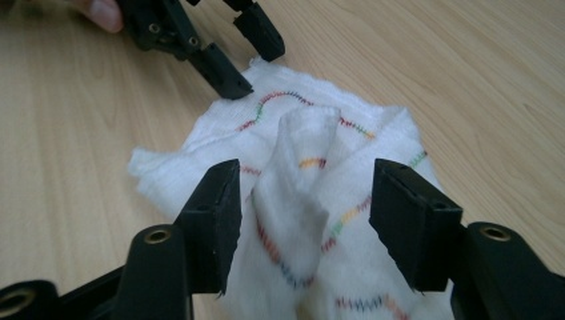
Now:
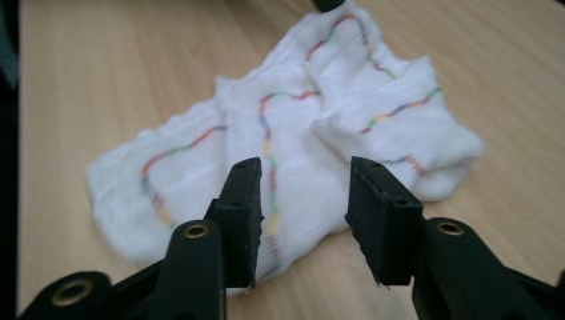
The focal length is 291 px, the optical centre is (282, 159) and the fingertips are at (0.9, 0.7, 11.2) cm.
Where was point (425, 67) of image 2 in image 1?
[405, 125]
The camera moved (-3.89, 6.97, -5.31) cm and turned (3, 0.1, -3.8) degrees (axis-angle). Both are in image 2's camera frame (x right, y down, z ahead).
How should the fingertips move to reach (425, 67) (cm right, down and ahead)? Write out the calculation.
In image 1: (405, 125)
Lens distortion: small
With the camera's turn undone = (405, 125) rotated by (-3, -0.1, 3.8) degrees = (405, 149)
Disparity in y = 149 - 67 = 82 px
Pixels from centre = 149 - 159 = -10 px
Depth = (focal length · move down - pixels from centre · move ahead) / disparity = (291 · 6.97 - (-10) · (-5.31)) / 82 = (2028.27 - 53.1) / 82 = 1975.17 / 82 = 24.1 cm
Right of the camera ≈ 12.0 cm
Down from the camera ≈ -7.7 cm
From the fingertips = (right, down, depth) - fingertips = (12.0, -7.7, 24.1) - (0.9, 0.7, 11.2) = (11.1, -8.4, 12.9) cm
If I closed now, would that point be between the fingertips? no
